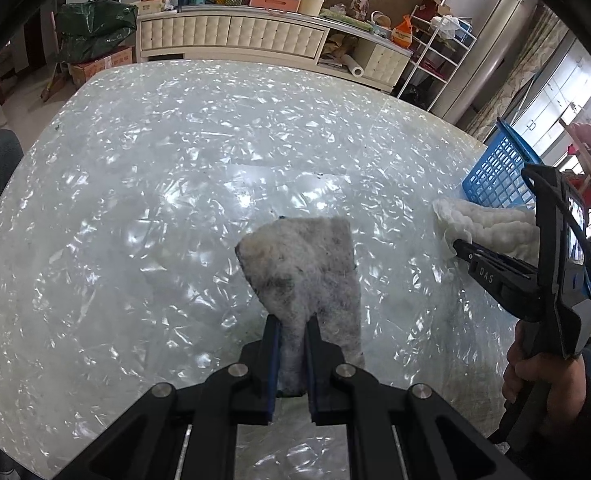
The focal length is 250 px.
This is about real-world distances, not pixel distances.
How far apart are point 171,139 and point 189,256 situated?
13.3cm

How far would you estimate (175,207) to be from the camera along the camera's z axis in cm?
17.7

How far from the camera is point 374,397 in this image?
6.0cm

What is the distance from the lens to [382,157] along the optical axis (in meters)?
0.283

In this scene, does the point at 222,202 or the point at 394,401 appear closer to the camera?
the point at 394,401

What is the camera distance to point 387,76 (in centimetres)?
132.2

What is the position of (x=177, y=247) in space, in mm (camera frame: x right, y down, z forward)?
(-83, 4, 162)

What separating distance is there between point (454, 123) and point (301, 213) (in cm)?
209.3

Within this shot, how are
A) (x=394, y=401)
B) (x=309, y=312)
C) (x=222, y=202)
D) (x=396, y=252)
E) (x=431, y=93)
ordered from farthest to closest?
(x=431, y=93) > (x=396, y=252) > (x=222, y=202) > (x=309, y=312) > (x=394, y=401)

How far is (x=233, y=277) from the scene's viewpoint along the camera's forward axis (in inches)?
6.42

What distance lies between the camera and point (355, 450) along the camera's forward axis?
4.3 centimetres

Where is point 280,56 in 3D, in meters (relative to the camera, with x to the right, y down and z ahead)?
(-0.080, -1.091, 1.173)

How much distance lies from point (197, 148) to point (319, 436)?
0.840 ft

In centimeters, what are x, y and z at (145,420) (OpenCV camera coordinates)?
(-4.3, 5.0, 4.7)

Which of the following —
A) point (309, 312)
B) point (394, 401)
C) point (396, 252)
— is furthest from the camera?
point (396, 252)

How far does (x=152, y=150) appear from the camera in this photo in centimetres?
20.0

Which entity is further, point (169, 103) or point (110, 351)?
point (169, 103)

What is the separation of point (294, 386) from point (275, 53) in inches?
62.03

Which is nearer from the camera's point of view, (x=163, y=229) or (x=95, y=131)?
(x=163, y=229)

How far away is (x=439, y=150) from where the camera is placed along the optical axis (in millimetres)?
356

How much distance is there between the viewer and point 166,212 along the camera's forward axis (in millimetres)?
173

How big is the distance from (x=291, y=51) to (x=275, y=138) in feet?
4.479

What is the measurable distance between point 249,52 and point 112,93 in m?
1.245
